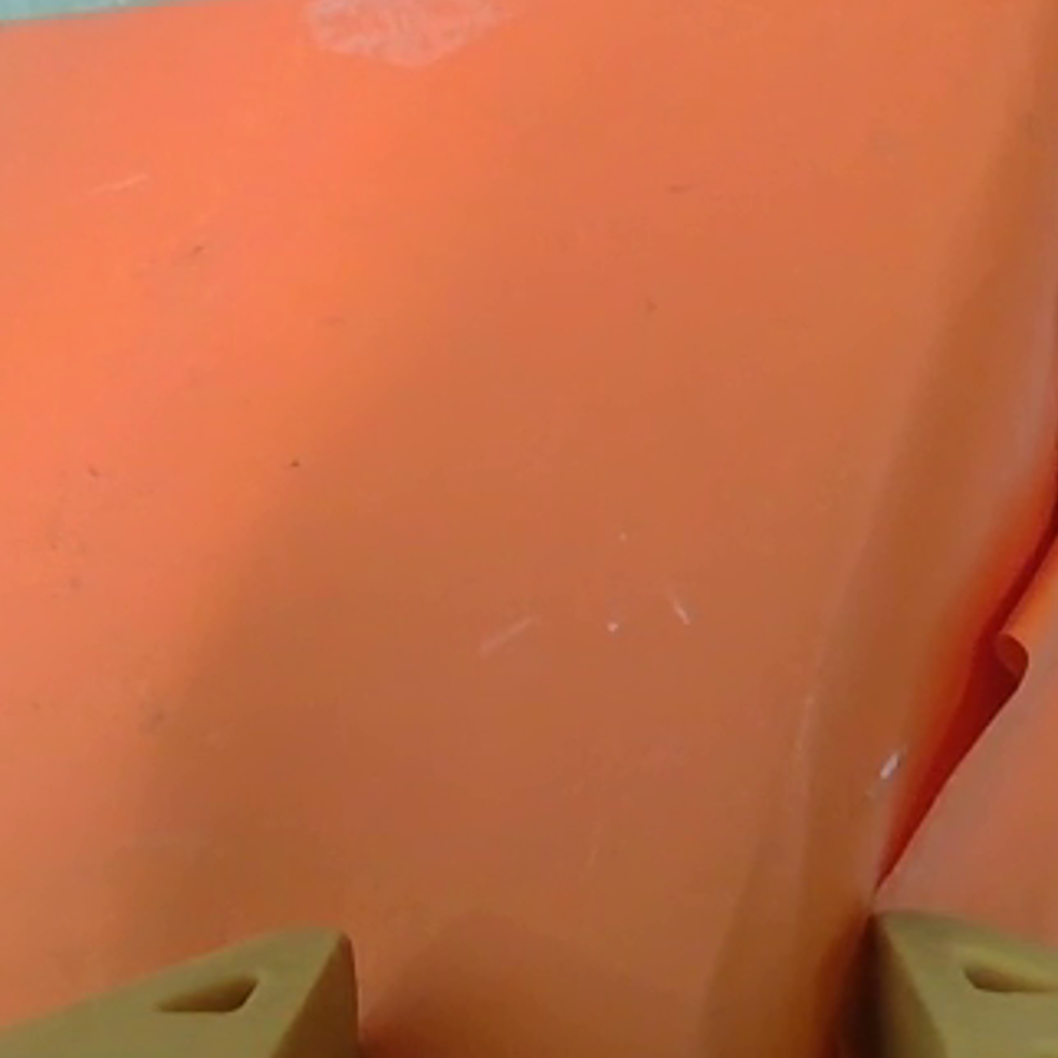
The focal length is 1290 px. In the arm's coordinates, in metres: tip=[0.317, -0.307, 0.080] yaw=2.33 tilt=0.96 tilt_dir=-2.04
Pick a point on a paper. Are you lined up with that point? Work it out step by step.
Paper: at (405, 455)
Spot straight below the gripper: (602, 978)
Gap right in the image ≈ -0.015 m
Gap up in the image ≈ 0.041 m
Image right, in the arm's axes = (cos(yaw), sin(yaw)) = (cos(2.33), sin(2.33)) = (-0.688, 0.725)
Image up, in the arm's axes = (-sin(yaw), cos(yaw)) = (-0.725, -0.688)
Move = gap right * image right + gap up * image up = -0.015 * (-0.688, 0.725) + 0.041 * (-0.725, -0.688) = (-0.019, -0.039) m
Goal = tip + move = (0.317, -0.307) + (-0.019, -0.039) = (0.298, -0.346) m
Length of the move = sqrt((-0.019)^2 + (-0.039)^2) = 0.043 m
Lined up (within 0.02 m)? 0.043 >= 0.02, so no
